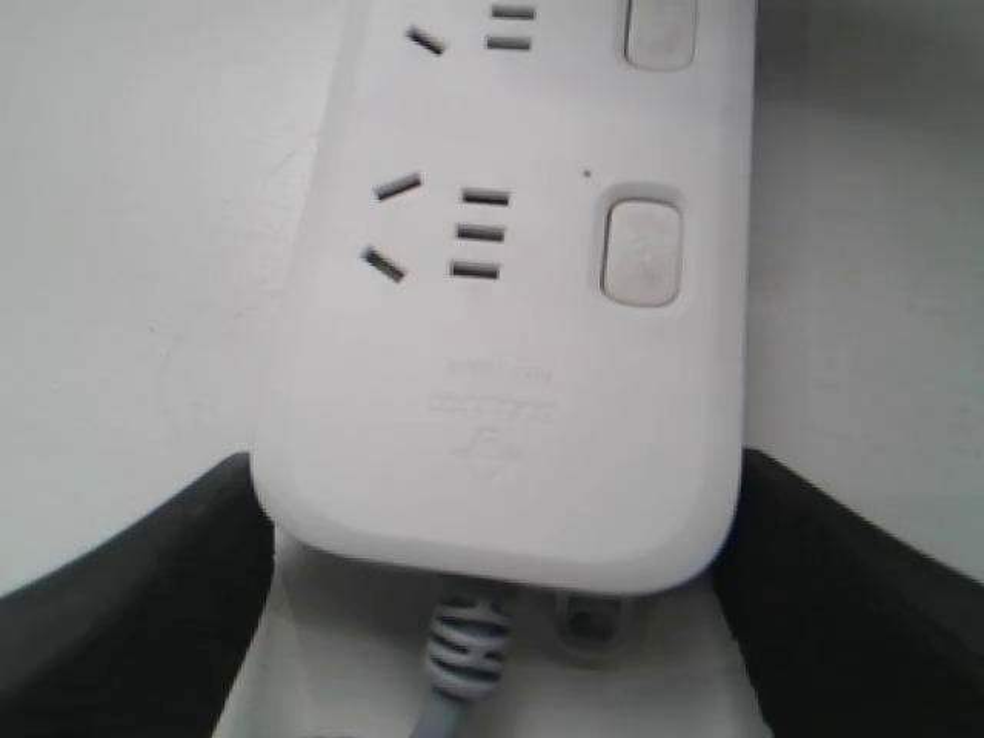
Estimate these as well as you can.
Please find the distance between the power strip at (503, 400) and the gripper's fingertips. The fingertips are 3.0 centimetres from the power strip at (503, 400).
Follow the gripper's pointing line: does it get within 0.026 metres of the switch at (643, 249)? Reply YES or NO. NO
